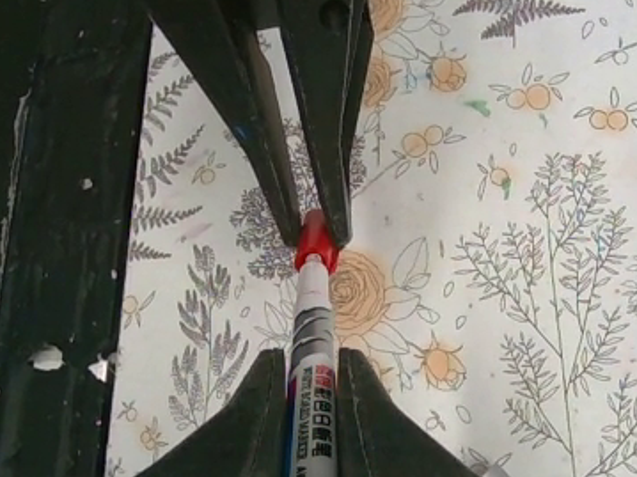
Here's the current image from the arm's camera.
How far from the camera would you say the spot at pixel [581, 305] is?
roughly 0.296 m
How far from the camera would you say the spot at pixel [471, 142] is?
roughly 0.326 m
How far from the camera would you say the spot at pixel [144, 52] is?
roughly 0.378 m
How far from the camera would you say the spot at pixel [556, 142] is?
roughly 0.319 m
